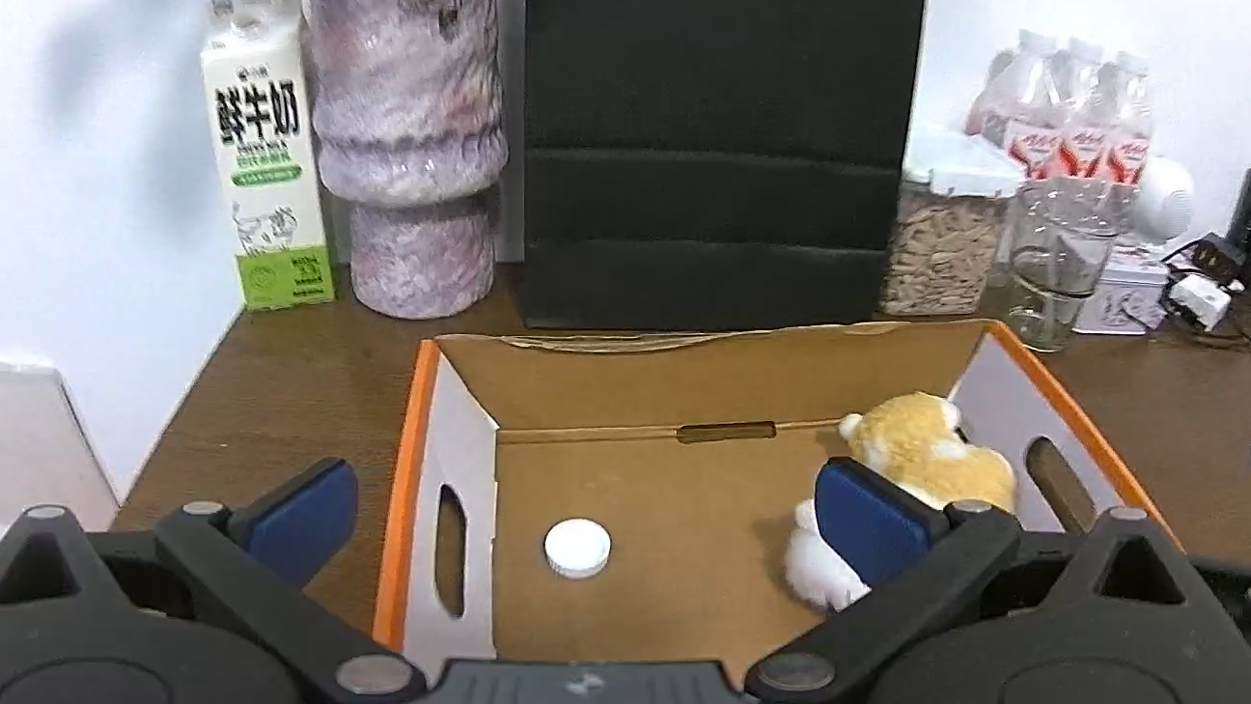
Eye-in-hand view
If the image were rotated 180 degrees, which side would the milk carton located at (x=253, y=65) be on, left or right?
Right
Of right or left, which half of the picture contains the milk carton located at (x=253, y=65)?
Left
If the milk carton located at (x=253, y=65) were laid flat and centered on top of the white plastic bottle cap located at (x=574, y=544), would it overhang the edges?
Yes
